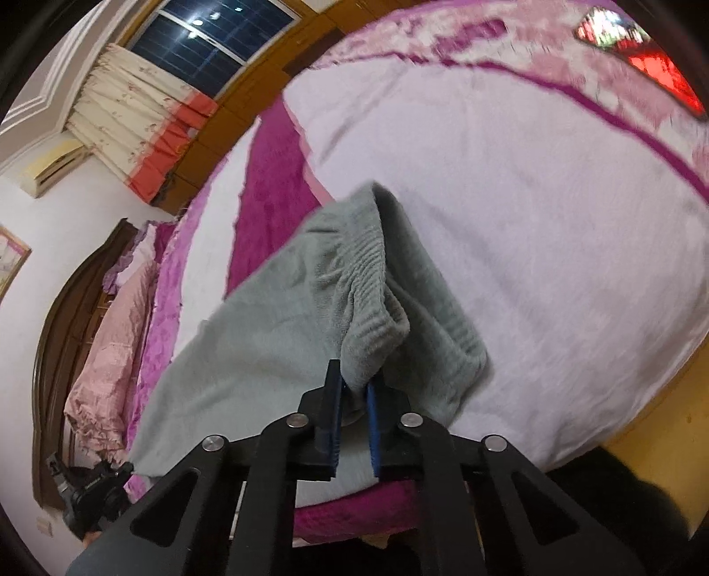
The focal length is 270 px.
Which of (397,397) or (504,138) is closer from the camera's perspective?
(397,397)

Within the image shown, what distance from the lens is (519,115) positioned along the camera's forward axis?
0.409ft

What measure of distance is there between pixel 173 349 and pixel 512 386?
0.597m

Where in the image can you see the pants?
(248, 355)

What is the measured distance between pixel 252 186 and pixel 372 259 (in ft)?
1.397

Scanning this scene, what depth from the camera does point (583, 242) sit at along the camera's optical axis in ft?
0.287

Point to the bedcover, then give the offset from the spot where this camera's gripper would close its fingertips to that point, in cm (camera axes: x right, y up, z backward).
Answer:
[532, 222], offset (8.3, 7.2, 2.3)

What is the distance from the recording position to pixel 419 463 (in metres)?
0.064

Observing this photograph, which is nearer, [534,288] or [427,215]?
[534,288]

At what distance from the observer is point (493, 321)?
109 millimetres

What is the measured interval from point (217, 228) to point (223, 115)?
1972mm

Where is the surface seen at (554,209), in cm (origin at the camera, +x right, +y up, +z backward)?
(9.5, 4.2, -10.0)

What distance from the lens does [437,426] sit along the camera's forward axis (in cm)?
7.4

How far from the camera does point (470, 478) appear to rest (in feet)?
0.203

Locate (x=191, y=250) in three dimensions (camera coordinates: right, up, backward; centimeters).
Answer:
(-46.6, 13.2, -66.7)

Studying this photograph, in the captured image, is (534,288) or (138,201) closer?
(534,288)

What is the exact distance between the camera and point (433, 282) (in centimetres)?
12.7

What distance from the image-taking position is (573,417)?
0.253ft

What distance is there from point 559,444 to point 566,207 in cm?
10.8
